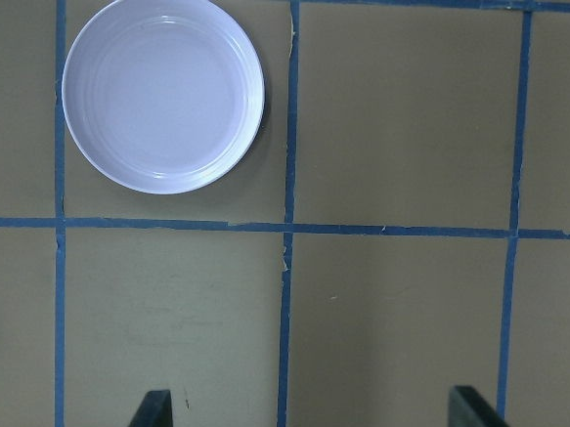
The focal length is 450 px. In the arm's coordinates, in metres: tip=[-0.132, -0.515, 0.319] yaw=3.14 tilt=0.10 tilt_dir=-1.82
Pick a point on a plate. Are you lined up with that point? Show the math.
Plate: pixel (162, 87)
Spot straight below the gripper: (279, 285)
Offset right in the picture ~ -0.117 m
Offset up in the picture ~ 0.212 m
Picture right, in the arm's axes = (cos(yaw), sin(yaw)) = (cos(3.14), sin(3.14)) = (-1.000, 0.002)
Picture up, in the arm's axes = (-sin(yaw), cos(yaw)) = (-0.002, -1.000)
Move = offset right * picture right + offset up * picture up = -0.117 * (-1.000, 0.002) + 0.212 * (-0.002, -1.000) = (0.117, -0.212) m
New position = tip + move = (-0.132, -0.515) + (0.117, -0.212) = (-0.015, -0.727) m
Length of the move = sqrt(0.117**2 + (-0.212)**2) = 0.242 m
Lined up (within 0.02 m)? 0.242 >= 0.02, so no
